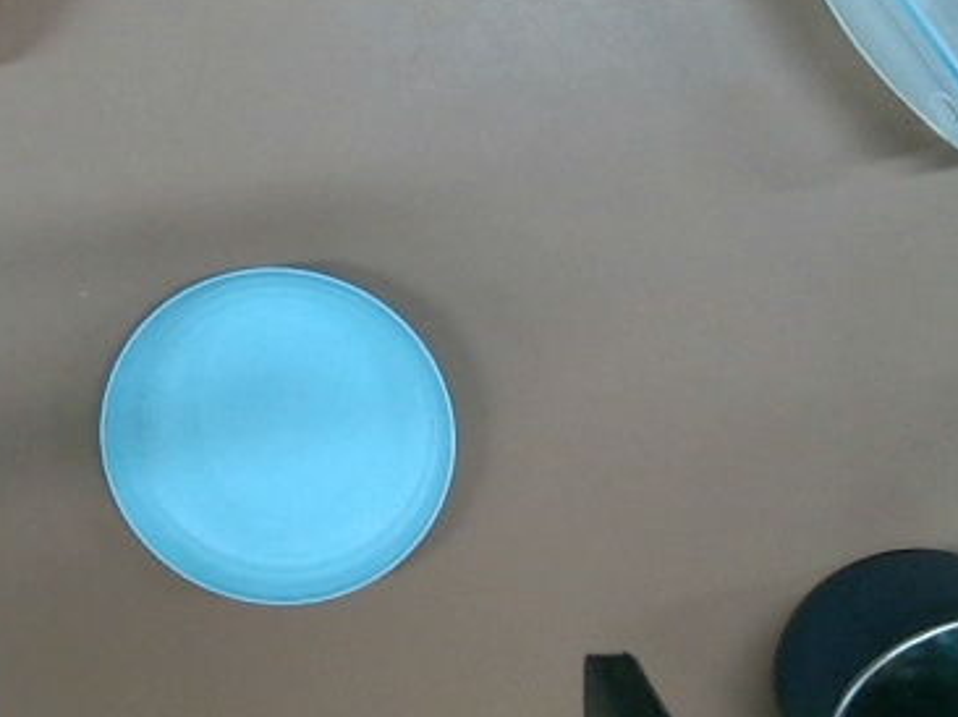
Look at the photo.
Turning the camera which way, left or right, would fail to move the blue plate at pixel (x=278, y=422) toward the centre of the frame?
Right.

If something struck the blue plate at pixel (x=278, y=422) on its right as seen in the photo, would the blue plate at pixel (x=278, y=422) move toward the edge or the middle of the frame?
The edge.

